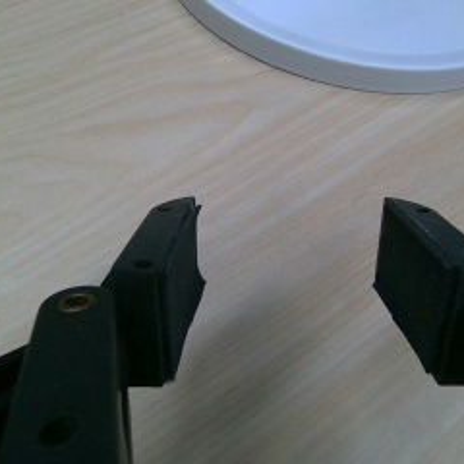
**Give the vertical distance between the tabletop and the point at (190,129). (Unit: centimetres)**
roughly 0.0 centimeters

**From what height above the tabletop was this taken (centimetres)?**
roughly 12.2 centimeters

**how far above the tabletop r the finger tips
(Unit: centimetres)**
roughly 2.6 centimeters

